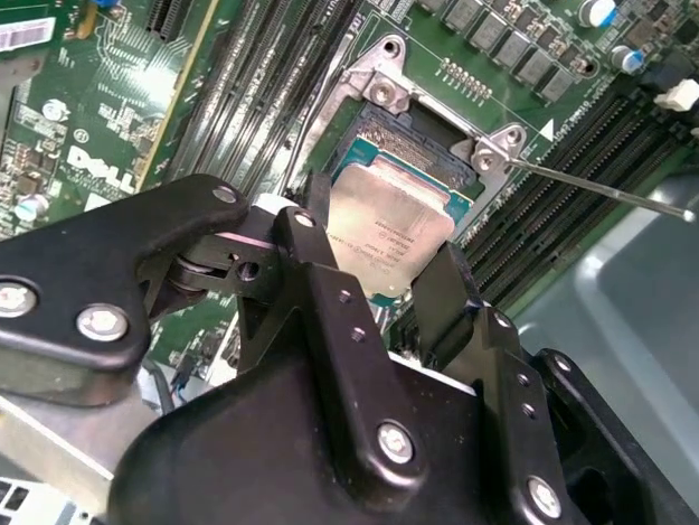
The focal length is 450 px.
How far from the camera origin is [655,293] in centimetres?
16.3

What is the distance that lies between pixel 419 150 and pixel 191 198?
9.5 cm

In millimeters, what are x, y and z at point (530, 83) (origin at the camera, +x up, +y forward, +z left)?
(61, 151, -62)

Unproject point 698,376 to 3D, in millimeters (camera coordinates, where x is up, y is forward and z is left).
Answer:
(-35, 137, -108)

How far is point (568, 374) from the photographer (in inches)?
4.41

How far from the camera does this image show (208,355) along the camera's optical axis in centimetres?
23.0

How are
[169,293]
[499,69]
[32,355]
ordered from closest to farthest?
[32,355] → [169,293] → [499,69]

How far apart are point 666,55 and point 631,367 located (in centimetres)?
10.7

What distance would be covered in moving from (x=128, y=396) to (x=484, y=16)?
145 mm

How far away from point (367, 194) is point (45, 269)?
0.312 feet

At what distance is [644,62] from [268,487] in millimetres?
176

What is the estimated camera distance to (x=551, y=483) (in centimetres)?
7.1

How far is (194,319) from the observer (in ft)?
0.71

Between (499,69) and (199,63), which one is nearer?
(199,63)

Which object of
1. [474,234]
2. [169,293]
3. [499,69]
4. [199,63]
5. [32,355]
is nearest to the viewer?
[32,355]

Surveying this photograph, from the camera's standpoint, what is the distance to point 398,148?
16.3 centimetres

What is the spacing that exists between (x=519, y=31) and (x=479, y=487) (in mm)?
138

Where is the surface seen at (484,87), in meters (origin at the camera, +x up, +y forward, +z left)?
(0.061, 0.156, -0.048)

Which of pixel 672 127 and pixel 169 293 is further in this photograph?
pixel 672 127

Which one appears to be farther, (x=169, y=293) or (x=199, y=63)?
(x=199, y=63)

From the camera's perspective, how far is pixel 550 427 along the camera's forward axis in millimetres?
85

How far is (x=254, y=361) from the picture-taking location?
0.10 metres

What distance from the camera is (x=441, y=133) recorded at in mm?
164
